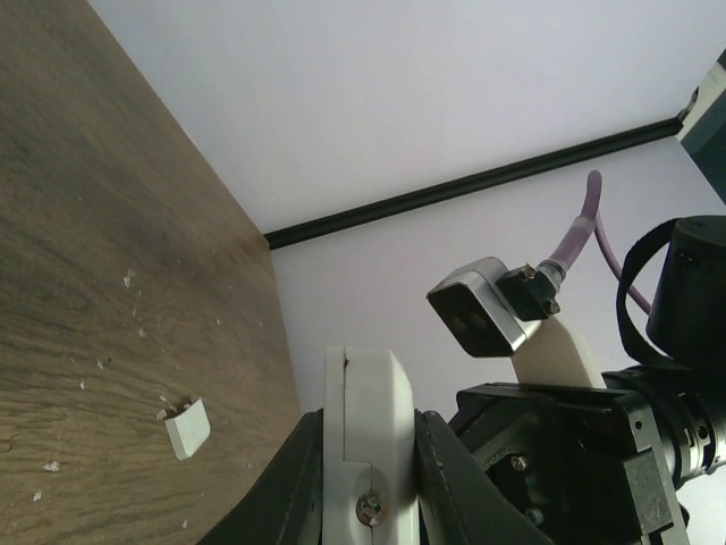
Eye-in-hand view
nearer of the point at 150,460 and the point at 444,209: The point at 150,460.
Euclidean distance the point at 457,235 to the point at 441,169: 14.2 cm.
the point at 441,169 depth from viewpoint: 92.1 cm.
the point at 457,235 vs the point at 188,125 depth delta: 29.8 cm.
